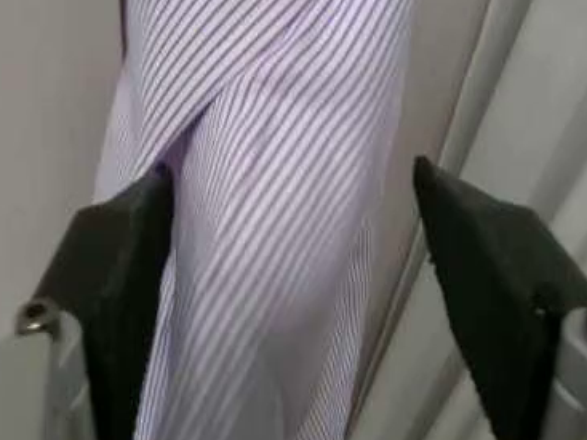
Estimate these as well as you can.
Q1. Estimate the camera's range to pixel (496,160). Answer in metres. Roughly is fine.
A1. Depth: 0.53 metres.

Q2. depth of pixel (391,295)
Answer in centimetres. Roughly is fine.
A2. I'd say 71 centimetres.

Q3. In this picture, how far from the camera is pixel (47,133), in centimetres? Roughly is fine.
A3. Around 37 centimetres.

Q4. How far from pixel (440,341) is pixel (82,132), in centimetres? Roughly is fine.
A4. About 46 centimetres, straight-line.

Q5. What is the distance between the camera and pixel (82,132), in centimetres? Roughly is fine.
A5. That's 39 centimetres.

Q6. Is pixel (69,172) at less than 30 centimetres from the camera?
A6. no

